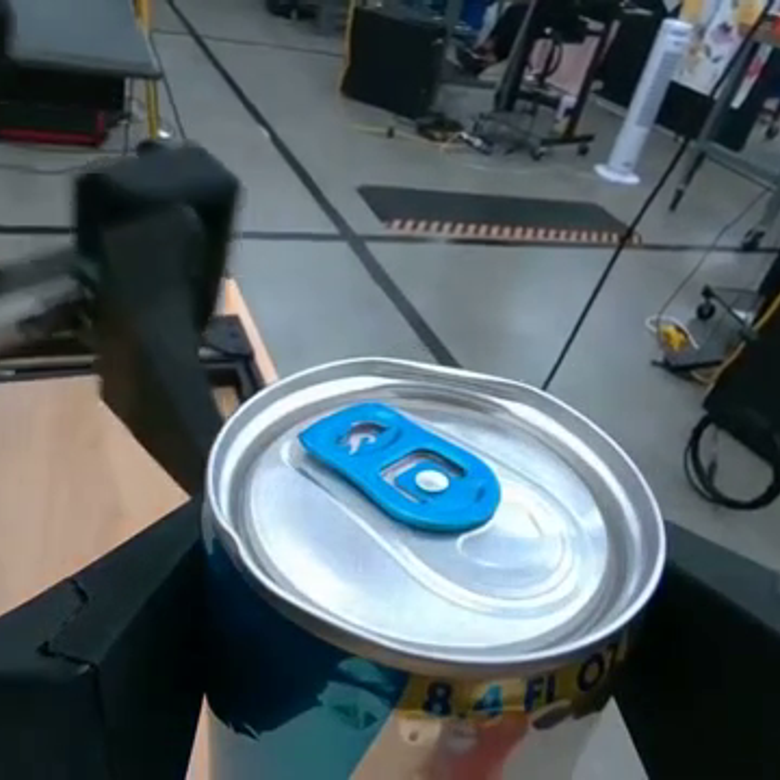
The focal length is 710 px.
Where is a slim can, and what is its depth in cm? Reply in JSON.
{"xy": [436, 529], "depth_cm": 8.0}
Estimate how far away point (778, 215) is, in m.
3.42
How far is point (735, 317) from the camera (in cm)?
257.9
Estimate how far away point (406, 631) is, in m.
0.07
